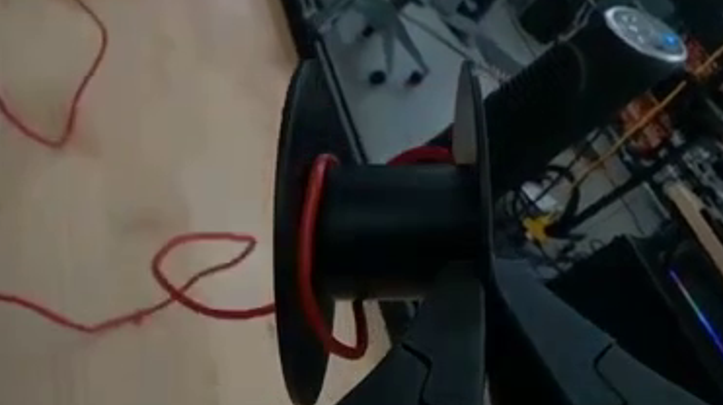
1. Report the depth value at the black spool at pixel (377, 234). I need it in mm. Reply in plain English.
Measured from the camera, the black spool at pixel (377, 234) is 125 millimetres away.
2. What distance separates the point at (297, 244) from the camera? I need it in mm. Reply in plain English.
The camera sees the point at (297, 244) at a depth of 118 millimetres.
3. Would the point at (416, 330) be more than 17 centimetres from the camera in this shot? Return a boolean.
false
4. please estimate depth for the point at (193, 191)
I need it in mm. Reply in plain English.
The point at (193, 191) has a depth from the camera of 337 millimetres.
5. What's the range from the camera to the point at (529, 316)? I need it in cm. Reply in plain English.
Along the camera's viewing axis, the point at (529, 316) is 7.9 centimetres out.
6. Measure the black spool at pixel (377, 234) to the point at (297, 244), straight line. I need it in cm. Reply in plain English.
The estimated distance from the point at (297, 244) to the black spool at pixel (377, 234) is 1.6 centimetres.
